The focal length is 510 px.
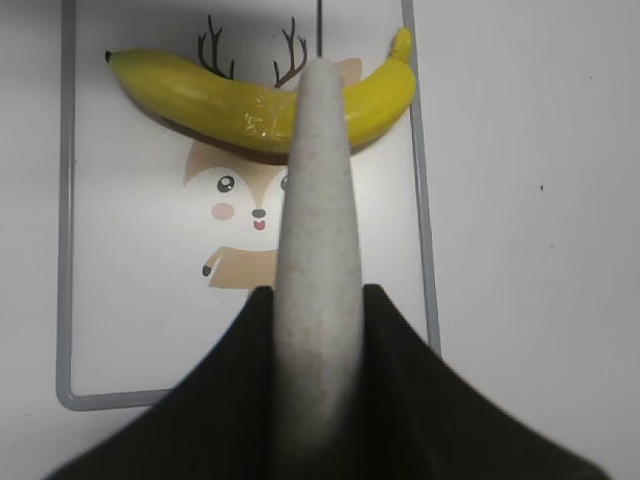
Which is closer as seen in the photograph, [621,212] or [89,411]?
[89,411]

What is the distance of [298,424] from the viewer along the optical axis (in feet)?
0.287

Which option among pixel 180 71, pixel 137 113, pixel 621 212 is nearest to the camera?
pixel 180 71

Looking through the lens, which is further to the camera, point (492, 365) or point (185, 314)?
point (492, 365)

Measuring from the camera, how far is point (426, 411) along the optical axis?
72 millimetres

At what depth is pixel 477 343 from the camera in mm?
334

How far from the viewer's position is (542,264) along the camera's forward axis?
1.133 feet

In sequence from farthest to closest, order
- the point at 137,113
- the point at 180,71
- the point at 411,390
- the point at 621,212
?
the point at 621,212, the point at 137,113, the point at 180,71, the point at 411,390

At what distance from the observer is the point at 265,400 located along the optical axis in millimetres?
91

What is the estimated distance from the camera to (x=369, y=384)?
0.096 m

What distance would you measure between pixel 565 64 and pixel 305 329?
1.158ft

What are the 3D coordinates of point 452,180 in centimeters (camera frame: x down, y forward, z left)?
(-4.0, 34.4, -8.9)

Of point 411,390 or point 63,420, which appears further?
point 63,420

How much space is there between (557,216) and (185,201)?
24.7 cm

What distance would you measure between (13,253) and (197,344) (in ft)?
0.391

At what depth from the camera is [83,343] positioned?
0.299 m

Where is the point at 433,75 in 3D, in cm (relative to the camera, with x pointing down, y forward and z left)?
(-11.3, 35.0, -7.8)

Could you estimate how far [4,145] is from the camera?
309 millimetres

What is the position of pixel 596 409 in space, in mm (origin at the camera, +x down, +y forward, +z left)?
(110, 339, -180)

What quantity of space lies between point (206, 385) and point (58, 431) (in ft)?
0.878

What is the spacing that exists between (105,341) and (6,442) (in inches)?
2.95

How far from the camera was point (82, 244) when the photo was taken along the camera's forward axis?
1.002ft

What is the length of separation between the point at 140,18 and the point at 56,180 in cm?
11.5
